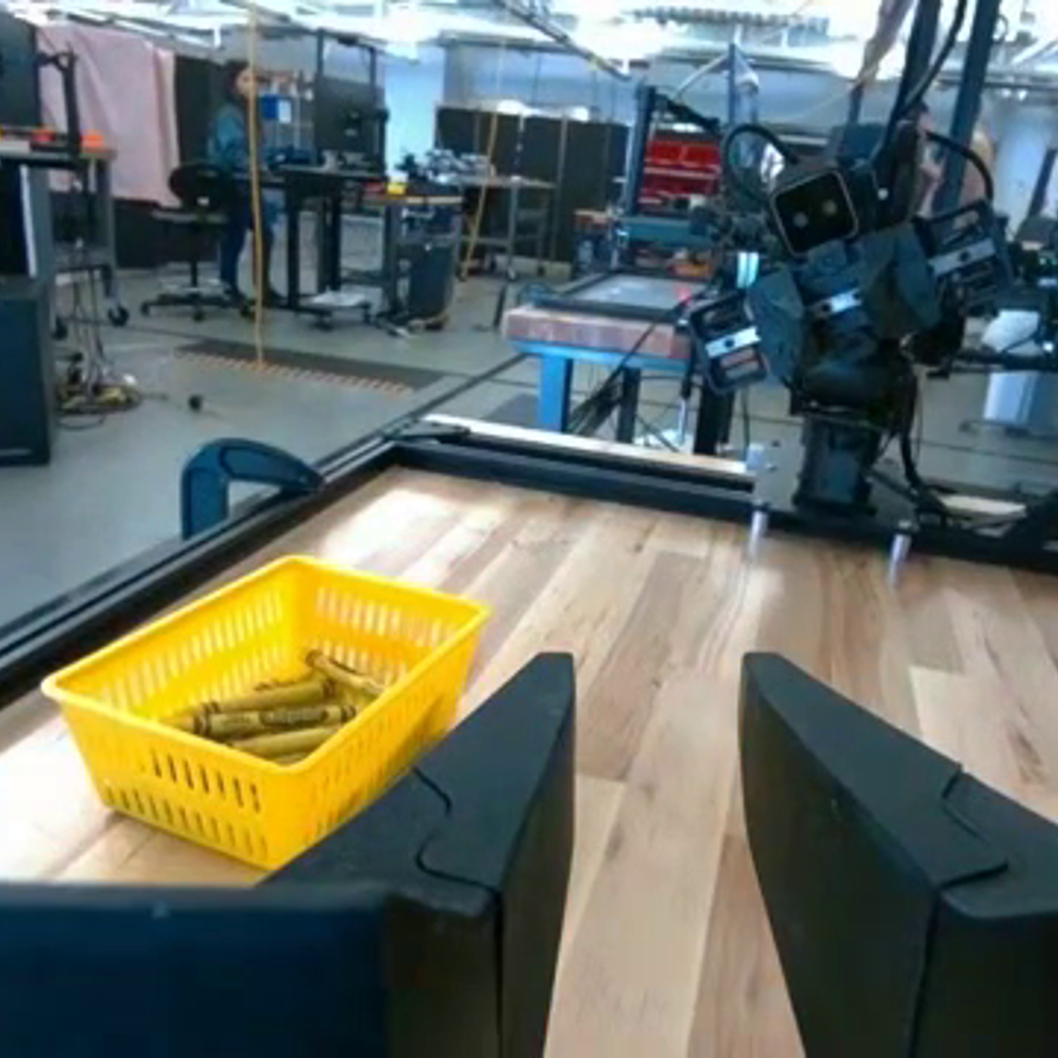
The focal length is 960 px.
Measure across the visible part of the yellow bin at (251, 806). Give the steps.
True span: about 17.1 cm
Edge pixels: (105, 801), (484, 605)
Span in the image = sqrt((484 - 105)^2 + (801 - 605)^2) = 427 px
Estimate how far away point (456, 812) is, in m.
0.07
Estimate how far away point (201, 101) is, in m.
5.08
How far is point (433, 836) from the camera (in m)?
0.06
